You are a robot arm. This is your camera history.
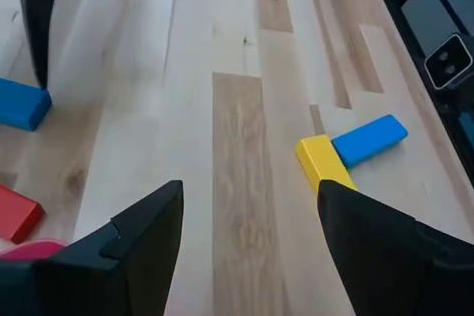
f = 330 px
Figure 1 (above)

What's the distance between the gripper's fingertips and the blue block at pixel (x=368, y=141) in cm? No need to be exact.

19 centimeters.

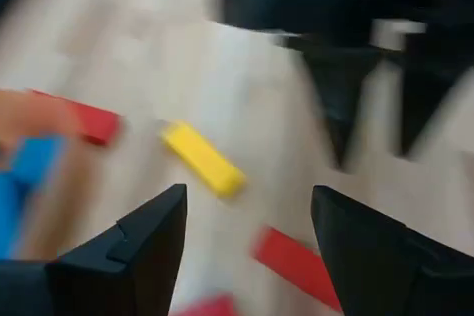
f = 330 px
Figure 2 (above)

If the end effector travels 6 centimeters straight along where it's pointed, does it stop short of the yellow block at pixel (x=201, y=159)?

Yes.

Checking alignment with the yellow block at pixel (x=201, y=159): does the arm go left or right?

Left.

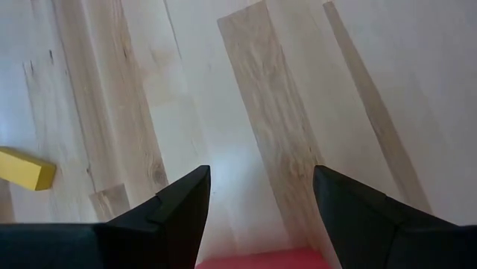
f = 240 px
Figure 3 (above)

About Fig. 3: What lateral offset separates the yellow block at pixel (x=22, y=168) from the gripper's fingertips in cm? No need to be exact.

Left 22 centimeters.

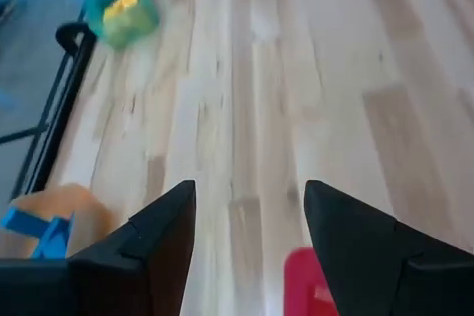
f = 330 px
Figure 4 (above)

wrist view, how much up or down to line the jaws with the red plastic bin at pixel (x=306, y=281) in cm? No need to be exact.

Down 14 centimeters.

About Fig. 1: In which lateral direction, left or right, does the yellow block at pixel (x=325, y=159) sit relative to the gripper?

Right.

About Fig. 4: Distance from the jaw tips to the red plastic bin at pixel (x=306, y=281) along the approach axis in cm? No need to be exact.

11 centimeters.

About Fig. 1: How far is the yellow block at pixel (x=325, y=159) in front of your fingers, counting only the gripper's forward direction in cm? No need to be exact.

13 centimeters.

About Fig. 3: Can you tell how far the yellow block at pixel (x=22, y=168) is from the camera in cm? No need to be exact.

23 centimeters.

